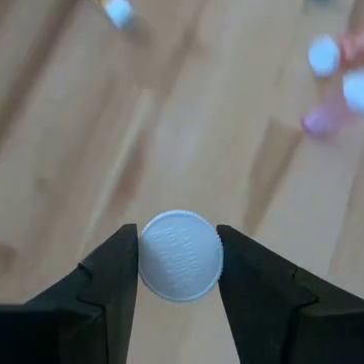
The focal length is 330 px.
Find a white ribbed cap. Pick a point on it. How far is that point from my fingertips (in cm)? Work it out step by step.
Where the fingertips would meet: at (182, 241), depth ~ 11.0 cm
White ribbed cap: at (179, 256), depth ~ 9.5 cm
Forward = object depth - fingertip depth = 9.5 - 11.0 = -1.5 cm
Right of the fingertips ~ -0.2 cm
Down from the fingertips ~ 0.2 cm
Total distance = sqrt(forward**2 + right**2 + down**2) = sqrt((-1.5)**2 + (-0.2)**2 + 0.2**2) = 1.5 cm
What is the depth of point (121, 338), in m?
0.07
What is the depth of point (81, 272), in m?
0.07
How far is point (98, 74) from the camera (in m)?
0.26
